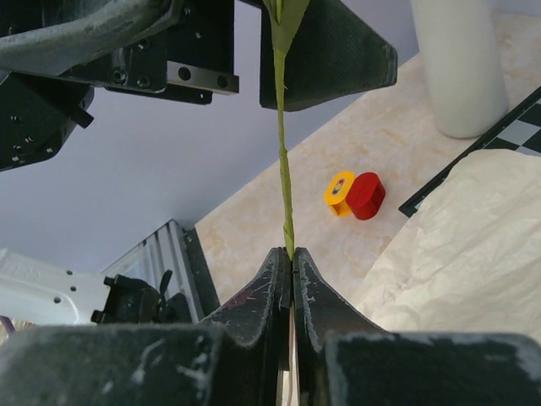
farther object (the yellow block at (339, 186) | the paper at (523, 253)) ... The yellow block
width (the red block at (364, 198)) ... 5.0 centimeters
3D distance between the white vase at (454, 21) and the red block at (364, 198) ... 23.3 centimeters
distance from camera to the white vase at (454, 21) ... 40.3 centimeters
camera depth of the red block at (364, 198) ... 49.9 centimeters
